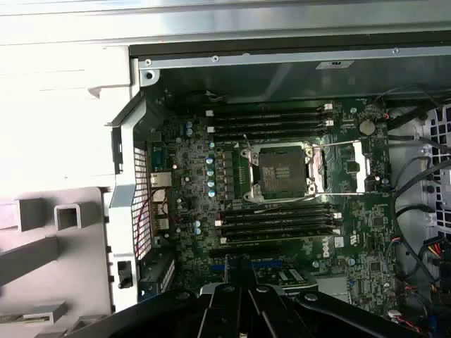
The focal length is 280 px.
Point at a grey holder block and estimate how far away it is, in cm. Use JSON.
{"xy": [30, 209], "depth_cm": 34.1}
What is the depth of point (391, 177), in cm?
37.1
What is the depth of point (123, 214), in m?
0.20
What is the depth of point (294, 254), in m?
0.36
